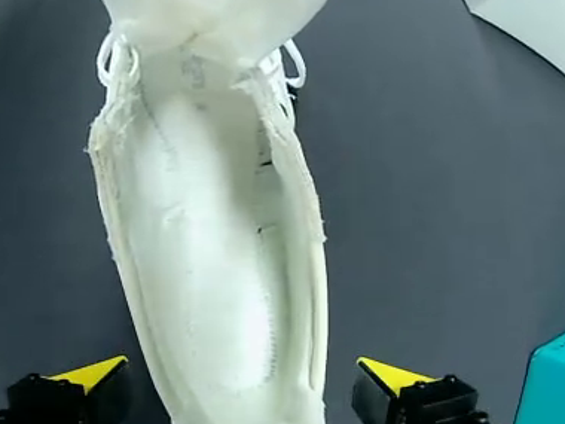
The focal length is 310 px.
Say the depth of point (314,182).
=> Seen from the camera, point (314,182) lies at a depth of 206 millimeters.
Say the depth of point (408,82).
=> Seen from the camera, point (408,82) lies at a depth of 239 millimeters.
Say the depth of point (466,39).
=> Seen from the camera, point (466,39) lies at a depth of 275 millimeters.
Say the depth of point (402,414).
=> Seen from the camera, point (402,414) lies at a depth of 67 millimeters.
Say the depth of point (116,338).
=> Seen from the camera, point (116,338) lies at a depth of 165 millimeters.
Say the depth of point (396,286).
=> Seen from the camera, point (396,286) lies at a depth of 209 millimeters.
